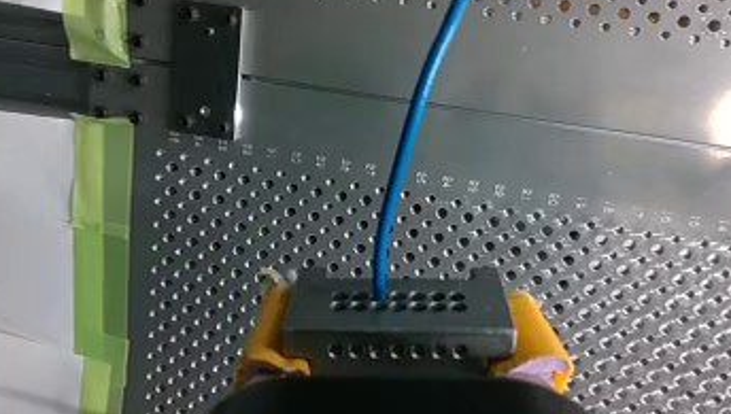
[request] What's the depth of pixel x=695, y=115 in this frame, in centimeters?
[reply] 43.8 cm
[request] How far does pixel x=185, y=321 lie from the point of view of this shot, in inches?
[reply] 21.8 in
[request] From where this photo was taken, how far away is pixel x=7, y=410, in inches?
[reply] 24.4 in
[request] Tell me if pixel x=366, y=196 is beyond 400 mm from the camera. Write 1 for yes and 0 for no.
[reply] 1
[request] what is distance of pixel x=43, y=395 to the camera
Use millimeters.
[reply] 603 mm
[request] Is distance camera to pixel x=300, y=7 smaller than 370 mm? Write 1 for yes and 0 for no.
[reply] 0
